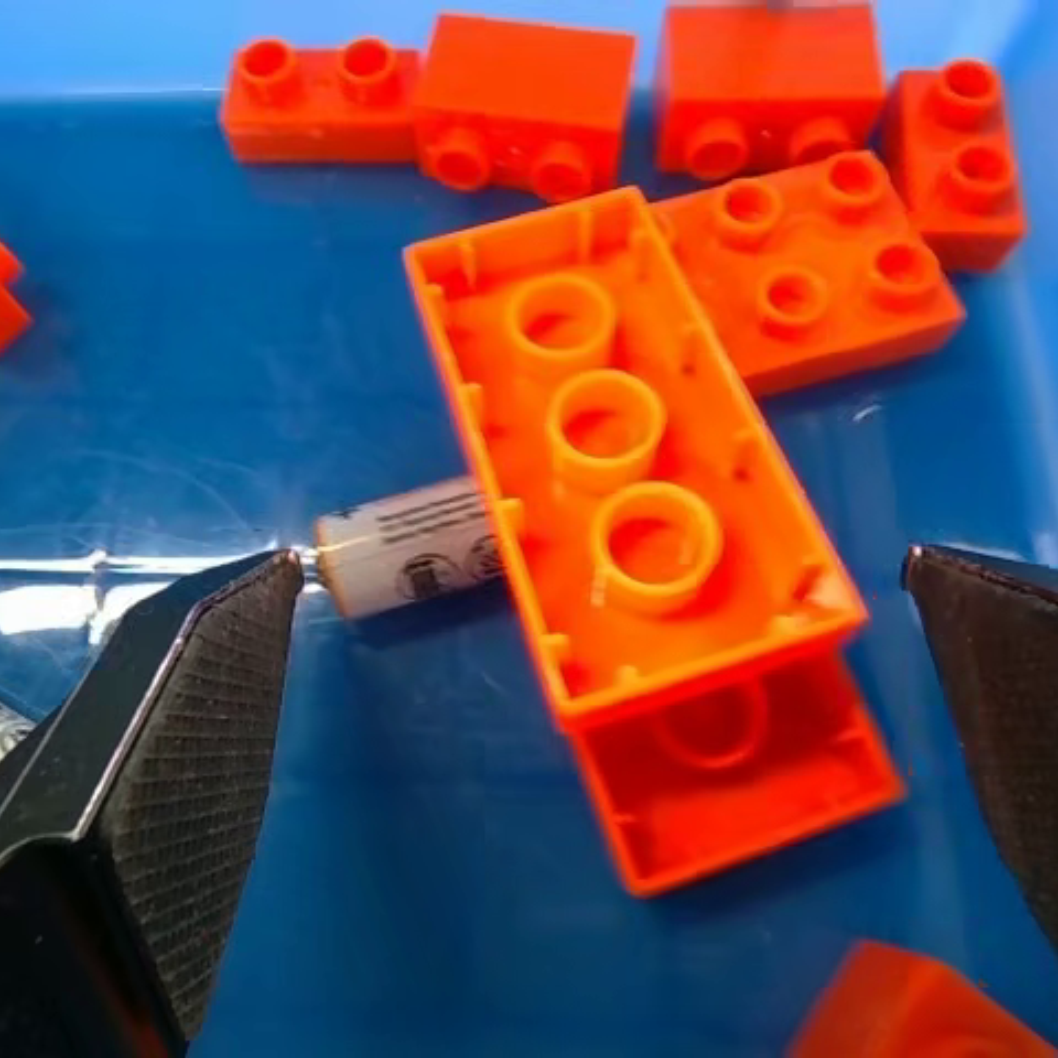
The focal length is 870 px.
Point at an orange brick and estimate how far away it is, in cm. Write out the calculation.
Position in the image: (810, 270)
Edge pixels: (784, 173), (841, 373)
Apparent size = √((841 − 784)² + (373 − 173)²) = 208 px
Real size ≈ 3.0 cm
Depth = focal length × real size / apparent size = 870 × 3.0 / 208 = 12.5 cm
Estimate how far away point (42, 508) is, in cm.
12.4
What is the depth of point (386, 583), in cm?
10.7
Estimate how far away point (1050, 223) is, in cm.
11.6
